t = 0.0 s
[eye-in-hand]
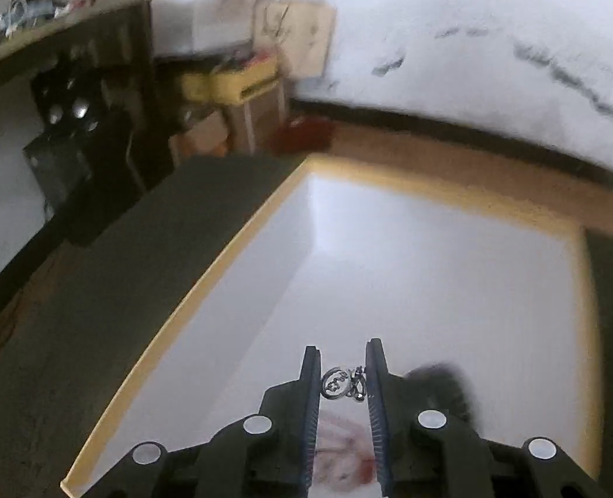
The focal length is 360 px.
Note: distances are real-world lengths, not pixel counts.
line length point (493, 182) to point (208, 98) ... 112.1 centimetres
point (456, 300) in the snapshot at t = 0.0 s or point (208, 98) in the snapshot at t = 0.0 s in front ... point (456, 300) in the snapshot at t = 0.0 s
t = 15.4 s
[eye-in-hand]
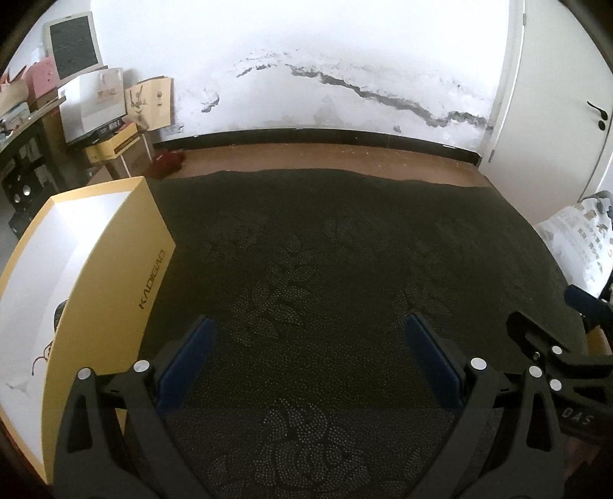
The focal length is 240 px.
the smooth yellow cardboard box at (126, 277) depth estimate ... 16.8 centimetres
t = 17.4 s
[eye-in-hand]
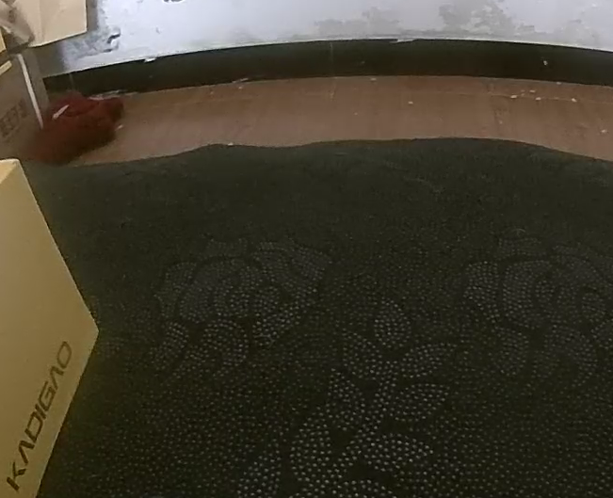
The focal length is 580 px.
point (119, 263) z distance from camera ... 33.3 centimetres
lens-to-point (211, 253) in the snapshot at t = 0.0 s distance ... 38.6 centimetres
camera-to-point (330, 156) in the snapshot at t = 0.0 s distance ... 140.6 centimetres
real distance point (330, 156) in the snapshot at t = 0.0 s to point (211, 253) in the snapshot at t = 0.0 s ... 110.5 centimetres
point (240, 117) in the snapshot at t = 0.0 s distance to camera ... 121.1 centimetres
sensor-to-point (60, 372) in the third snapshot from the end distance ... 27.9 centimetres
